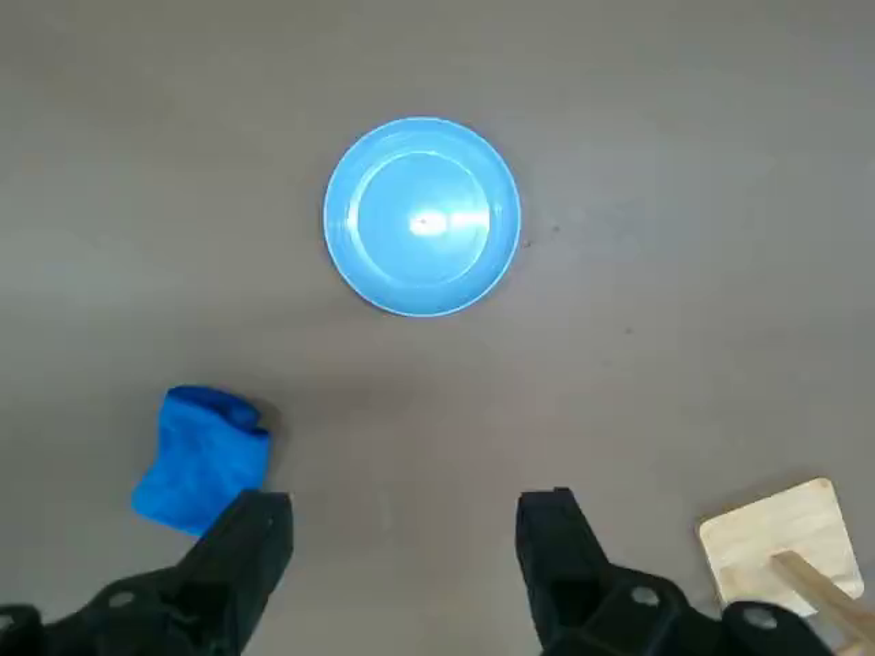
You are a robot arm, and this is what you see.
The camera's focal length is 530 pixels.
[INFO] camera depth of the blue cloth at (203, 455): 0.548m
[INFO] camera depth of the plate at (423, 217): 0.549m
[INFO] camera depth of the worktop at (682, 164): 0.550m
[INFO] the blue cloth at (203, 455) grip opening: 0.115m
